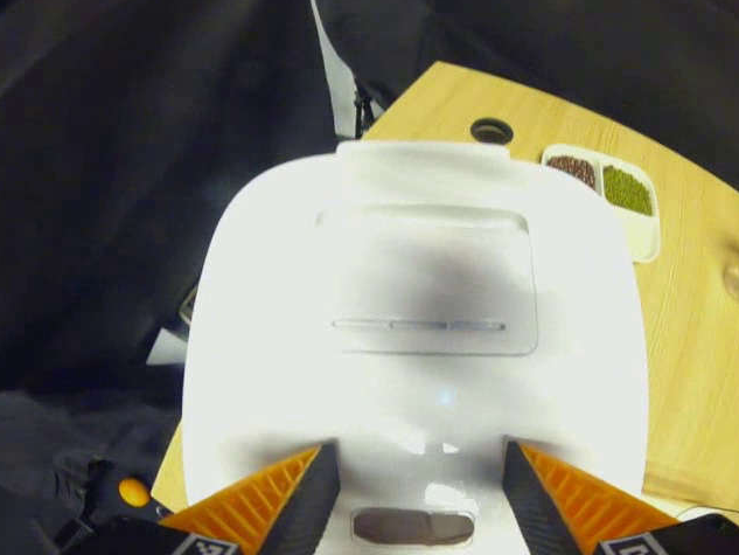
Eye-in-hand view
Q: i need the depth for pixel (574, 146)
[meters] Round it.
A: 0.40 meters or so.
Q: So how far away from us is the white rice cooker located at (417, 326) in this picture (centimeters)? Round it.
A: Close to 17 centimeters.
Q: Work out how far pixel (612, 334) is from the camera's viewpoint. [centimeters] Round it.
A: Looks like 16 centimeters.
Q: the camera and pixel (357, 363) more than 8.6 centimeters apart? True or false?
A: True
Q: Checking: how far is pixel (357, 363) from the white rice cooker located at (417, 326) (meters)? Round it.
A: Approximately 0.03 meters.
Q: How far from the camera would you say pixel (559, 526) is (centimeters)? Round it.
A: Roughly 8 centimeters from the viewpoint.
